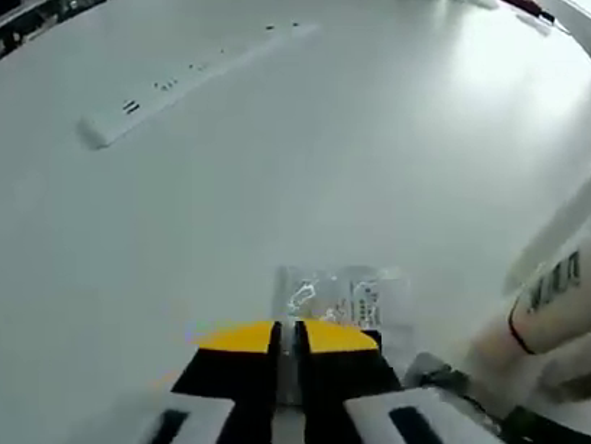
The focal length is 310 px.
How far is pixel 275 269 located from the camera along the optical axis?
14.5 cm

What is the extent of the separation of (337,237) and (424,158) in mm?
90

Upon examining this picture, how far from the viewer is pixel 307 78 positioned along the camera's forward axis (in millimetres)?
244

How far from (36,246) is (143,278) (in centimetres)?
8.7

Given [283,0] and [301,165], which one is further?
[283,0]

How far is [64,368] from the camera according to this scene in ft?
0.348

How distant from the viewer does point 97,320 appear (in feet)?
0.404

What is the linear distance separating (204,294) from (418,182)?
13.8cm

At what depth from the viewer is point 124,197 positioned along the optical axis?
0.166 meters

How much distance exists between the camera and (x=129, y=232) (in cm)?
15.2

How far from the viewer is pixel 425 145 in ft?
0.651

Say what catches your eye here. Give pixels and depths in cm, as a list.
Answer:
- sachet (343, 298): 13.7 cm
- power strip (194, 81): 24.0 cm
- tabletop (249, 182): 17.4 cm

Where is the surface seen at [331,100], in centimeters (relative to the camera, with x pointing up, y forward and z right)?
(9.4, 22.5, 2.9)

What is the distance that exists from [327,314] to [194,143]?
0.138 meters

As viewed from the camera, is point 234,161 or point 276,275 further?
point 234,161

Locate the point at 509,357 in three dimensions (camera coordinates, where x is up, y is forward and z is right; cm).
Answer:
(-6.4, 10.1, 9.5)

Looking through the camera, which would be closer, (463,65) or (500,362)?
(500,362)

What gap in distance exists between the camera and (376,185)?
176 millimetres
